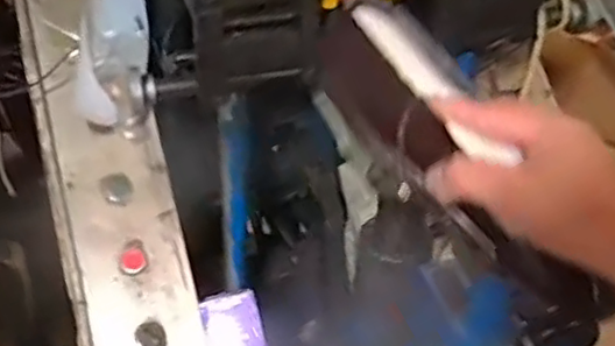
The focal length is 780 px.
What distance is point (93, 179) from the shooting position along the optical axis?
2.978 ft

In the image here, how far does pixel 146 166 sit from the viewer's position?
3.023 feet

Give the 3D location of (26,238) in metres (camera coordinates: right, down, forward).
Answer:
(-0.614, 0.143, 1.634)

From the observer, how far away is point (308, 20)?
735mm

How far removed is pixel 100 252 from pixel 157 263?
2.69 inches

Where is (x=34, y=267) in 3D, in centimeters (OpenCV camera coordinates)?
(-59.7, 20.8, 164.0)

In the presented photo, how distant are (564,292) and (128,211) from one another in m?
0.56

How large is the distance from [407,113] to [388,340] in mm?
476

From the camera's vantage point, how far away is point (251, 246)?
1.31 metres

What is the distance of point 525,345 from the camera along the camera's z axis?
24.17 inches

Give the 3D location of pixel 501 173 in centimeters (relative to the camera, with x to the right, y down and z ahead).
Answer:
(10.4, 0.0, 45.4)

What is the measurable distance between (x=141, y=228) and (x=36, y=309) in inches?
33.90

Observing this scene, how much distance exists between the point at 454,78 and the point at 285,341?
827 millimetres

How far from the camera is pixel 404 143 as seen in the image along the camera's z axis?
20.36 inches

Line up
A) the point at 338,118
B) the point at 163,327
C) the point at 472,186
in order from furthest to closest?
the point at 163,327
the point at 338,118
the point at 472,186

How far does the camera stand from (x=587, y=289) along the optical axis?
1.533 feet

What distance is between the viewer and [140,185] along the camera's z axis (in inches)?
36.02

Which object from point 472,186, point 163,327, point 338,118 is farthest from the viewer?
point 163,327

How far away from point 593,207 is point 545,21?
48.0cm

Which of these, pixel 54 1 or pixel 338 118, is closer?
pixel 338 118

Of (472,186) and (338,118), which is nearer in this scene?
(472,186)

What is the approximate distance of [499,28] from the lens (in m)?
0.85
